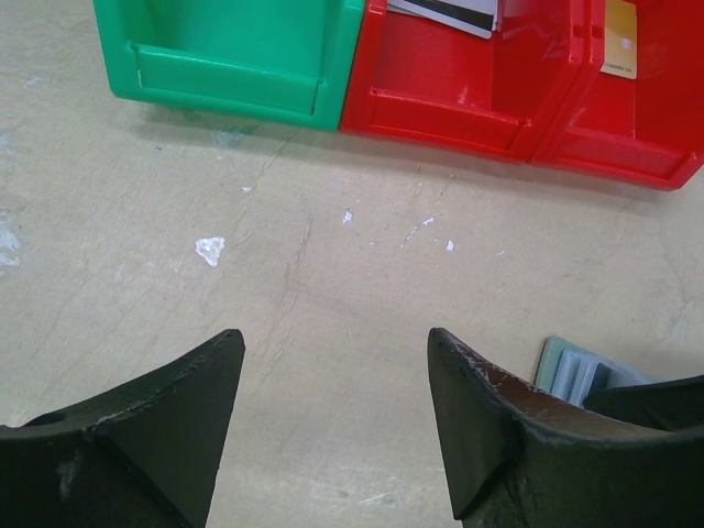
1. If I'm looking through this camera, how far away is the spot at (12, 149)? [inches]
Around 9.1 inches.
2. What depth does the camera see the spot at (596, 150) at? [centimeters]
About 27.0 centimeters from the camera.
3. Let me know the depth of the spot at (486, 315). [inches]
Depth: 11.2 inches.
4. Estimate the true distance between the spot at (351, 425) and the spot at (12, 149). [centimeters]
approx 24.7 centimeters
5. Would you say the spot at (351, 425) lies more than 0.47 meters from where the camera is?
No.
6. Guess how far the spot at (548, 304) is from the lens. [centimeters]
About 29.6 centimeters from the camera.
